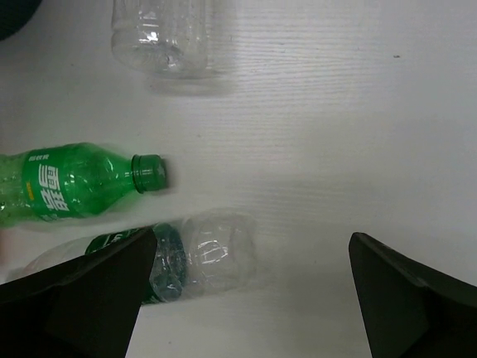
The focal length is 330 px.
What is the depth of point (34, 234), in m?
0.316
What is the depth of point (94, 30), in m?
0.272
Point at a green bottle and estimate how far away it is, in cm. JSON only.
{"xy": [69, 181], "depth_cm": 24.0}
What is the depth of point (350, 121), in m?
0.252
